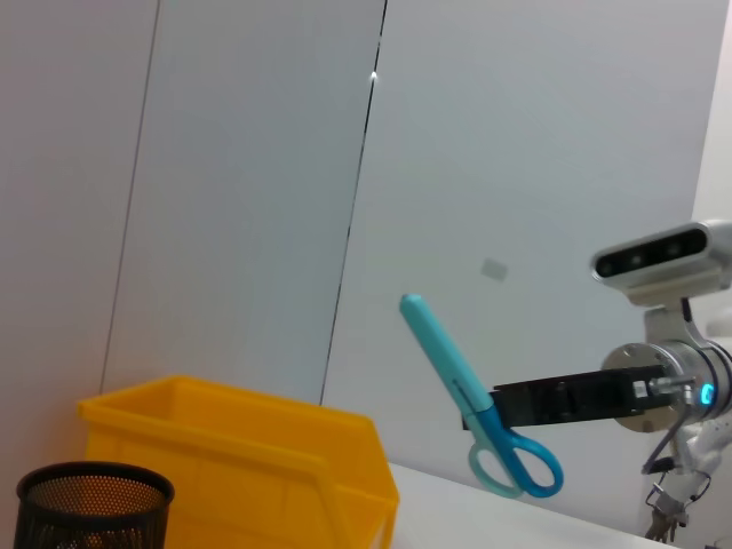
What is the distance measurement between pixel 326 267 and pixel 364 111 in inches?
8.27

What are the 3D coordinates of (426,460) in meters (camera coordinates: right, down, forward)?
(0.085, 0.231, 0.878)

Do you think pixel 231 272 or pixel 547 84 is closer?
pixel 231 272

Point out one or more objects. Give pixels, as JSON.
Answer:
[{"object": "scissors", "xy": [458, 379]}]

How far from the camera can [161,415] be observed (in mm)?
592

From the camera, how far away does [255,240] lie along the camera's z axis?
726mm

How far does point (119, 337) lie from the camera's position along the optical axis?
565 millimetres

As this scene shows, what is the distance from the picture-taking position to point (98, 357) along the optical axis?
1.795ft

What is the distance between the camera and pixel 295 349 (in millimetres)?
847

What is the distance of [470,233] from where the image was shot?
0.865 m

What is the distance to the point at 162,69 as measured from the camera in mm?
562

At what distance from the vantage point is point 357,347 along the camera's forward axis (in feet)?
3.002

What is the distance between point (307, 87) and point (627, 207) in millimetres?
388

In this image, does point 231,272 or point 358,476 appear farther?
point 231,272

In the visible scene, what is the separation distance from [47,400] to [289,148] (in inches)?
14.64

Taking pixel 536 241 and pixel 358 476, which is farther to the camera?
pixel 536 241

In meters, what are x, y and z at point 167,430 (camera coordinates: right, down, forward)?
(-0.129, 0.104, 0.474)

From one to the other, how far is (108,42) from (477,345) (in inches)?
21.41
